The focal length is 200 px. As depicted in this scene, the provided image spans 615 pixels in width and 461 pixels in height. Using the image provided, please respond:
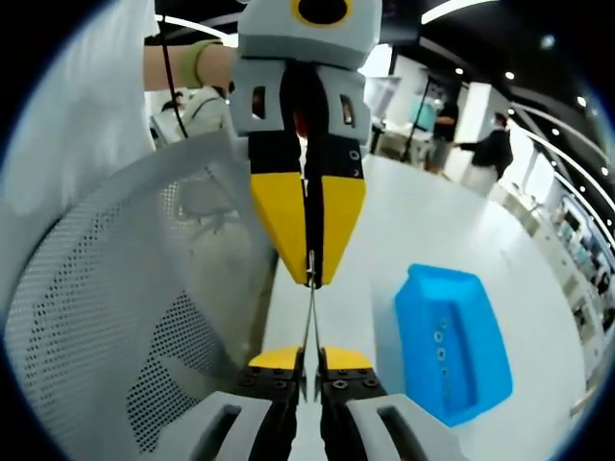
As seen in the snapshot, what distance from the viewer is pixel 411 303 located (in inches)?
7.26

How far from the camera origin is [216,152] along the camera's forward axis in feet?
0.607

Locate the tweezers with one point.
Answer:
(309, 317)

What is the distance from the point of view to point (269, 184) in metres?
0.075

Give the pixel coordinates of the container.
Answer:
[484, 364]

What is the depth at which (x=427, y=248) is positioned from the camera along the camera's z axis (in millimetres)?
315

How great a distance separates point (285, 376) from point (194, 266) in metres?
0.150

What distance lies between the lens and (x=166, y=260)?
0.149 metres

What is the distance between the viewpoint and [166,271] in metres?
0.148

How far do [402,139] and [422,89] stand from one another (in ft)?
1.987

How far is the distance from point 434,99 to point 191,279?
212.0 cm

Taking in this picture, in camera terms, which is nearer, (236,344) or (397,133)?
(236,344)

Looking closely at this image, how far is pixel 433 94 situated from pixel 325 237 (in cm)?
208.5

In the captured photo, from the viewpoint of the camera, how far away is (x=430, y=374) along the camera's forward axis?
0.122 metres

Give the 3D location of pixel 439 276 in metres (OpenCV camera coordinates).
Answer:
(0.153, 0.035, 0.205)

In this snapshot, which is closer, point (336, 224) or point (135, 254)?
point (336, 224)

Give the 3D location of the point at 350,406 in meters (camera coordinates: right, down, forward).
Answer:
(0.013, 0.050, 0.048)

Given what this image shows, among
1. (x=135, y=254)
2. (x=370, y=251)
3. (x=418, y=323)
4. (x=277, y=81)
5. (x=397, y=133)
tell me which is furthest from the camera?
(x=397, y=133)

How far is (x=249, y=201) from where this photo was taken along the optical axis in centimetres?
23.8
